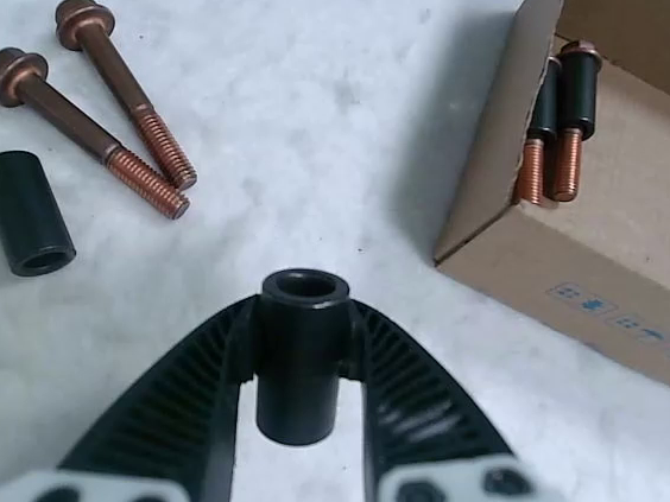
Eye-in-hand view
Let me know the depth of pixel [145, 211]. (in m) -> 0.17
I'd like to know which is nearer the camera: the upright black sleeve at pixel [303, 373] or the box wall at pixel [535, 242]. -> upright black sleeve
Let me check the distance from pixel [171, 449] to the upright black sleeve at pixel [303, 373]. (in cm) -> 4
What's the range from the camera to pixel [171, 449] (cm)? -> 9
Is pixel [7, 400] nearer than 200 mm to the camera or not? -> yes
